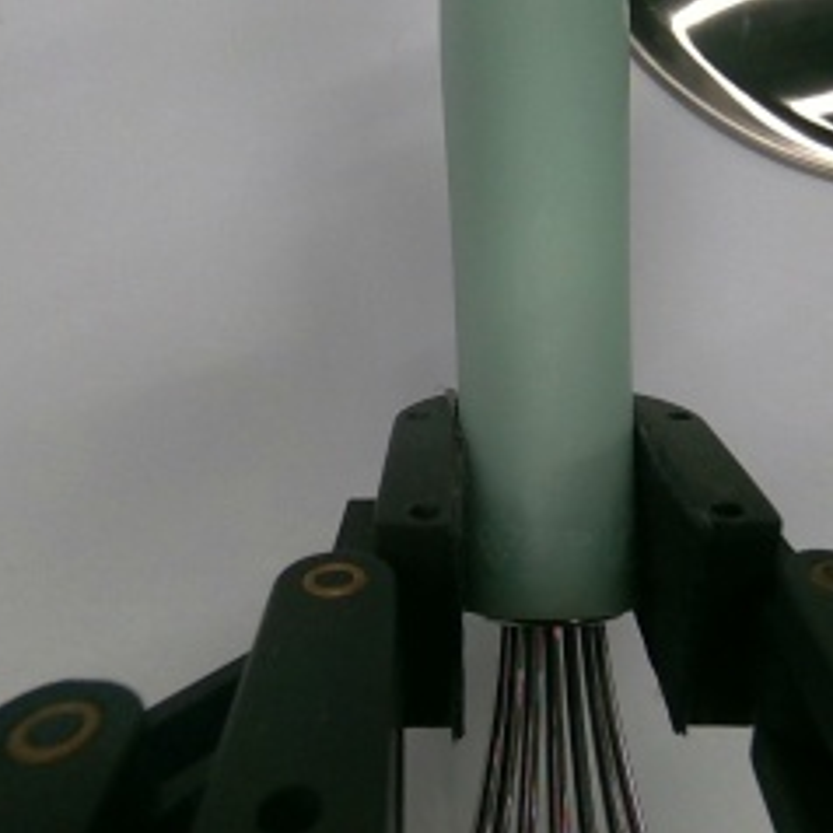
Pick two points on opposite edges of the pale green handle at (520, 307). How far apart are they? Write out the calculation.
True size ≈ 2.0 cm
Edge pixels: (455, 308), (627, 306)
Size in the image = √((627 − 455)² + (308 − 306)²) = 172 px
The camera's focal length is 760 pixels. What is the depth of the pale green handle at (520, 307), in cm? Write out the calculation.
Depth = focal length × true size / size in the image = 760 × 2.0 / 172 = 8.8 cm
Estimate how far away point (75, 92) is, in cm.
14.6
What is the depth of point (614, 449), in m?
0.089
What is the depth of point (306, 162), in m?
0.148
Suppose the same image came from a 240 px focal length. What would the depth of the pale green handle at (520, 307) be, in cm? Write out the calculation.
Depth = focal length × true size / size in the image = 240 × 2.0 / 172 = 2.8 cm
